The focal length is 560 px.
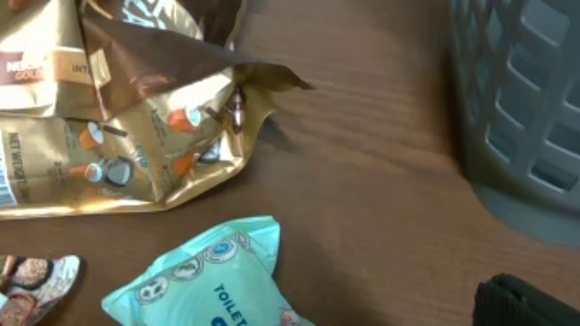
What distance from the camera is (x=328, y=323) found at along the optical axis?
10.25 inches

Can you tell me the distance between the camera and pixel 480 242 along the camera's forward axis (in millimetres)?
302

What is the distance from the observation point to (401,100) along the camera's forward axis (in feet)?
1.223

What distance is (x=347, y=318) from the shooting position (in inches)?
10.38

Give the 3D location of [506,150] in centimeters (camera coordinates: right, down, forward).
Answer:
(9.8, -0.6, 27.7)

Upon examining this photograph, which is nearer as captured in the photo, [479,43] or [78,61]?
[78,61]

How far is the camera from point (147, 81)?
0.253 m

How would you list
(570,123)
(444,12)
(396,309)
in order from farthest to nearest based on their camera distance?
(444,12), (396,309), (570,123)

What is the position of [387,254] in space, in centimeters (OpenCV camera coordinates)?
(4.6, 4.4, 29.0)

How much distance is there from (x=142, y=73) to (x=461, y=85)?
0.603ft

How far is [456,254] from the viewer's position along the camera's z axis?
0.295m

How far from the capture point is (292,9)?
0.439 meters

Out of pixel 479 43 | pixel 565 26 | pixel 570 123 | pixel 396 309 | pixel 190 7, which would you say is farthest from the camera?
pixel 190 7

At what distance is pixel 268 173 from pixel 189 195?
52mm

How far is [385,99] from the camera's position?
37.3 centimetres

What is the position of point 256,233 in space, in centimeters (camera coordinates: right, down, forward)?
(-1.5, 3.0, 24.3)

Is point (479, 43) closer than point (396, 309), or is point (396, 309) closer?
point (396, 309)

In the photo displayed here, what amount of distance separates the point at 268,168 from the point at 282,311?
0.120 metres

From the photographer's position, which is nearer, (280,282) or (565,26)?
(565,26)

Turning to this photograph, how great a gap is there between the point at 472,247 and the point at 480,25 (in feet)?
0.360

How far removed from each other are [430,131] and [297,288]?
14.0cm

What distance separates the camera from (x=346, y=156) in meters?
0.332

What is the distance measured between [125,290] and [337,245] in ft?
0.354
